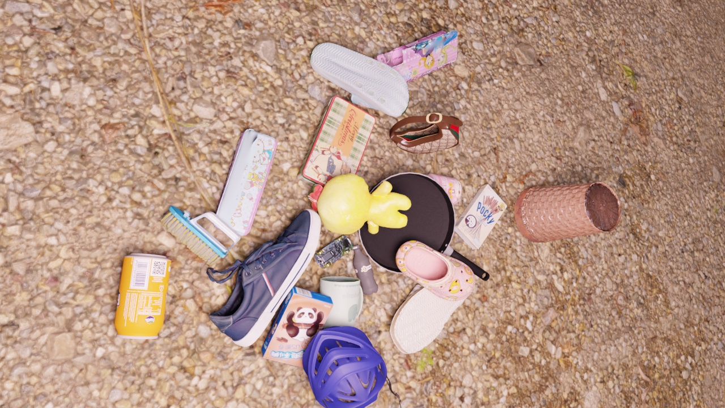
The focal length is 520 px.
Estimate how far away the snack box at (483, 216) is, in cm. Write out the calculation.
Edge pixels: (497, 193), (464, 241)
Physical size across the view ≈ 14.4 cm
Size in pixels = √((497 - 464)² + (241 - 193)²) = 58 px
Distance = focal length · physical size / size in pixels = 520 · 14.4 / 58 = 129.1 cm
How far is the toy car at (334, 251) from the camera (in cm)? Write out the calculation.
Edge pixels: (317, 263), (350, 239)
Physical size across the view ≈ 8.6 cm
Size in pixels = √((350 - 317)² + (263 - 239)²) = 41 px
Distance = focal length · physical size / size in pixels = 520 · 8.6 / 41 = 109.1 cm
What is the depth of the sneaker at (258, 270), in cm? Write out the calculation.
Edge pixels: (309, 209), (225, 334)
Physical size across the view ≈ 29.0 cm
Size in pixels = √((309 - 225)² + (334 - 209)²) = 151 px
Distance = focal length · physical size / size in pixels = 520 · 29.0 / 151 = 99.9 cm
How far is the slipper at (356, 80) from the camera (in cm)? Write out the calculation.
Edge pixels: (310, 59), (409, 98)
Physical size across the view ≈ 24.0 cm
Size in pixels = √((409 - 310)² + (98 - 59)²) = 106 px
Distance = focal length · physical size / size in pixels = 520 · 24.0 / 106 = 117.7 cm
